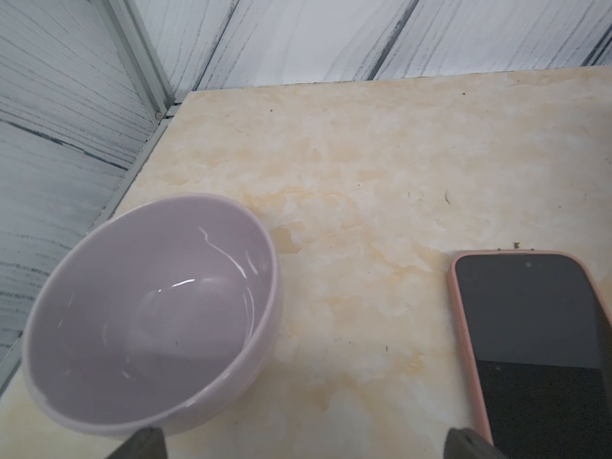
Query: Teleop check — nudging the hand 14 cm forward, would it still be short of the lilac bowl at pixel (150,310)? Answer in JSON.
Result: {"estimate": false}
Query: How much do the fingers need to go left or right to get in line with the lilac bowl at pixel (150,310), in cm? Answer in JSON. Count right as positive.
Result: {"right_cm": -8.9}
